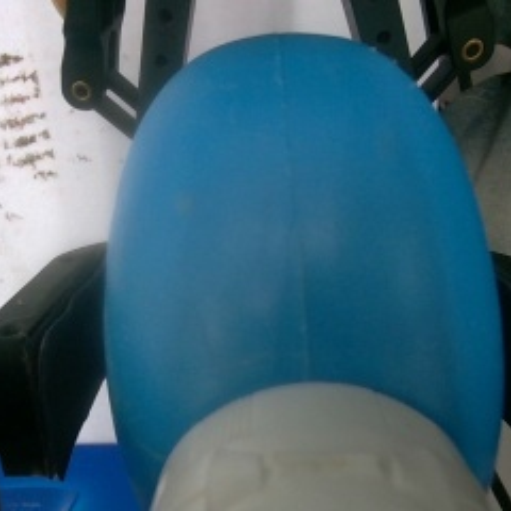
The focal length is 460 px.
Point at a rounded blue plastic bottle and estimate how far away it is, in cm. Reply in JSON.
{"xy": [299, 267], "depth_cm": 6.6}
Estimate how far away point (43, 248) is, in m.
0.294
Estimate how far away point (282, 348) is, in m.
0.066
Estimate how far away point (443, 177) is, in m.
0.072
